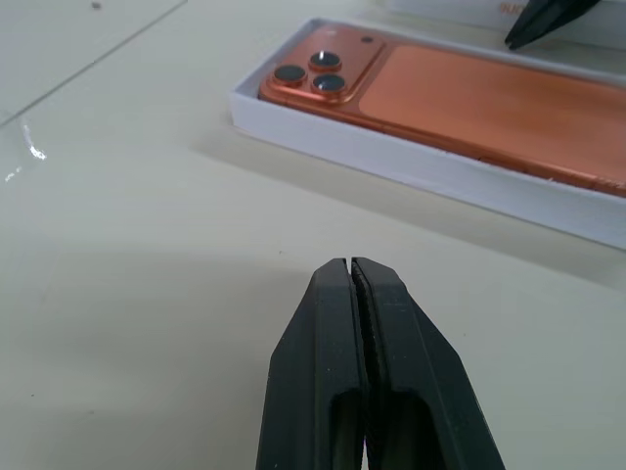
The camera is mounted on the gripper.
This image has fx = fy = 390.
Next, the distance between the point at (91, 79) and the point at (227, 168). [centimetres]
11.4 centimetres.
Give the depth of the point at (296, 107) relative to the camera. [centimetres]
16.2 centimetres.
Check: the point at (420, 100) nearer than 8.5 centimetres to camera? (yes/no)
No.
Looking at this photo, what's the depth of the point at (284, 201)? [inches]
6.1 inches.
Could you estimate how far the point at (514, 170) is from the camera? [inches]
5.5 inches.
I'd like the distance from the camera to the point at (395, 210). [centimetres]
15.1 centimetres.
